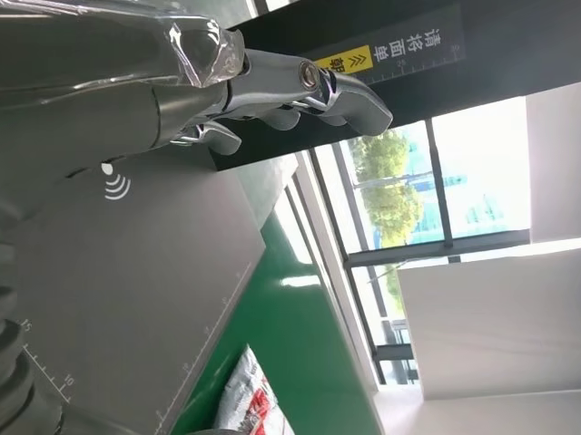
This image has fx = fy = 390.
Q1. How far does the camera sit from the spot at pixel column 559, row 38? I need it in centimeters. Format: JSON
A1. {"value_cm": 32.0}

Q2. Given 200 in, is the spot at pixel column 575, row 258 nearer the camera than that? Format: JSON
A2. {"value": true}

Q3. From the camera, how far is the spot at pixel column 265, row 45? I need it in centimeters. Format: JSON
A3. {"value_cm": 37.9}

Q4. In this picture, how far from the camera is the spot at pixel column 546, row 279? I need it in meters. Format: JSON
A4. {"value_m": 1.807}

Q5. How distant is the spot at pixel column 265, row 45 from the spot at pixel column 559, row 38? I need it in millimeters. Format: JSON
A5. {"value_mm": 254}

